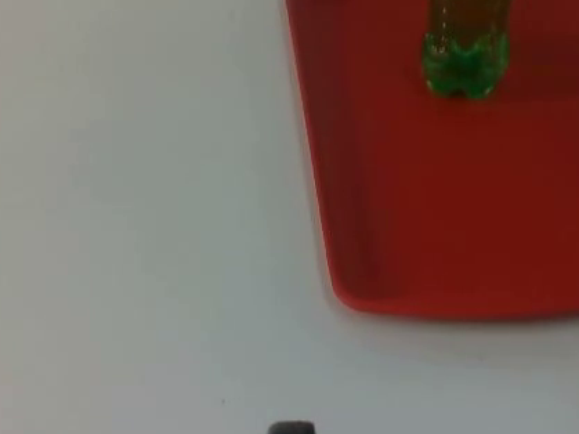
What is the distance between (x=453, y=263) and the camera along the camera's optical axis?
48.9 cm

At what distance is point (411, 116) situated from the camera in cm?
57.5

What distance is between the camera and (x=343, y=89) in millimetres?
599

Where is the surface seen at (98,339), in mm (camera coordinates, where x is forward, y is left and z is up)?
(476, 105, -68)

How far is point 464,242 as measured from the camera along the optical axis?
0.498 meters

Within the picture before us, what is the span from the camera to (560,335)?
45.4 cm

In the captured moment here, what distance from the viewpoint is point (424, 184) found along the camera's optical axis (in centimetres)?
53.2

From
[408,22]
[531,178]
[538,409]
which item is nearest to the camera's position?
[538,409]

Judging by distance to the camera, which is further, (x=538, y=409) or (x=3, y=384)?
(x=3, y=384)

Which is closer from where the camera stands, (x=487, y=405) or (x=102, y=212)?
(x=487, y=405)

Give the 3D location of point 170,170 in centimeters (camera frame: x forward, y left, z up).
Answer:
(55.9, 7.7, 3.0)

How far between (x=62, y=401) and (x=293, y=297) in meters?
0.135

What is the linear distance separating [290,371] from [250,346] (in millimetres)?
28

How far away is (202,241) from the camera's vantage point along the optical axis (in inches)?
20.37

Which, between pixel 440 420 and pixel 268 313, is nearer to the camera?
pixel 440 420

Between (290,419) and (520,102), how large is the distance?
280mm

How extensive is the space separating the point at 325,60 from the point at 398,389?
0.274 metres

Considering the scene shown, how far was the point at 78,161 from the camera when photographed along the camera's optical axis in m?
0.572

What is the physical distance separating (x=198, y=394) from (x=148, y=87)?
0.257 meters

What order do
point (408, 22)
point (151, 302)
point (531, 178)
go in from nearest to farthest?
point (151, 302) → point (531, 178) → point (408, 22)

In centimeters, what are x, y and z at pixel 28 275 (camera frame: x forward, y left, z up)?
(51.0, 15.3, -3.5)

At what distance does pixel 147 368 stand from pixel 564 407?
0.723 ft

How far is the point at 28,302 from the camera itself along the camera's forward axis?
496 millimetres
